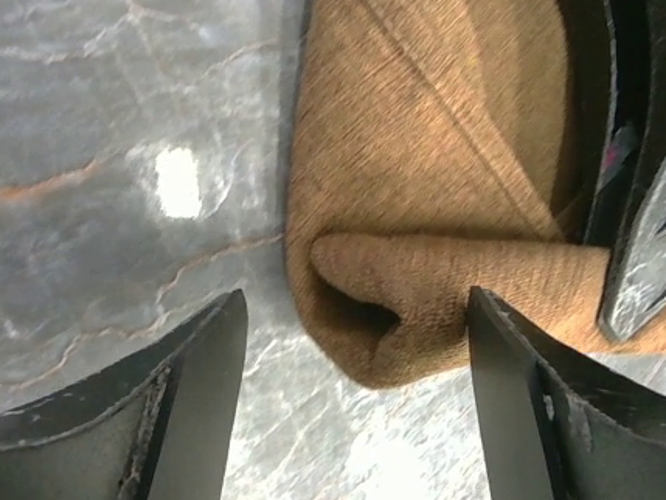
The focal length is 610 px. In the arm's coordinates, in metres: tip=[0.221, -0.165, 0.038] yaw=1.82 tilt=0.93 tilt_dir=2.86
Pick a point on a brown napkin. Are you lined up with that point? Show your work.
Brown napkin: pixel (435, 151)
Going straight down, the gripper lands at: (311, 291)
Error right in the picture ≈ 0.034 m
Error up in the picture ≈ 0.038 m
Picture right, in the arm's axes = (cos(yaw), sin(yaw)) = (cos(1.82), sin(1.82)) = (-0.247, 0.969)
Picture up, in the arm's axes = (-sin(yaw), cos(yaw)) = (-0.969, -0.247)
Move = error right × picture right + error up × picture up = 0.034 × (-0.247, 0.969) + 0.038 × (-0.969, -0.247) = (-0.045, 0.024) m
New position = tip + move = (0.221, -0.165) + (-0.045, 0.024) = (0.176, -0.141) m
Distance to move = √((-0.045)² + 0.024²) = 0.051 m
Lined up (within 0.02 m)? 0.051 ≥ 0.02, so no
